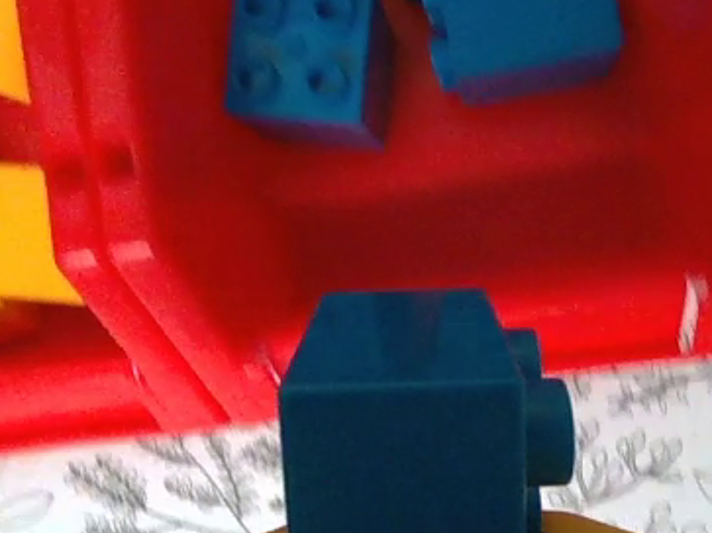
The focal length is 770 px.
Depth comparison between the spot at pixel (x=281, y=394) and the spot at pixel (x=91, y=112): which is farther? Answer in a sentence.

The spot at pixel (x=91, y=112) is farther.

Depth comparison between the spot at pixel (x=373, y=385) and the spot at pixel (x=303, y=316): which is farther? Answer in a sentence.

The spot at pixel (x=303, y=316) is farther.

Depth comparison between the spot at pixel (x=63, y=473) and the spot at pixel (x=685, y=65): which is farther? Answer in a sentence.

The spot at pixel (x=63, y=473) is farther.

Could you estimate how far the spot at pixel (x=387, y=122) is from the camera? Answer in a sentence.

The depth is 20.3 cm.

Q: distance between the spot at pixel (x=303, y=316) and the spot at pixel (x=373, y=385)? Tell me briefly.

Around 11.5 cm.

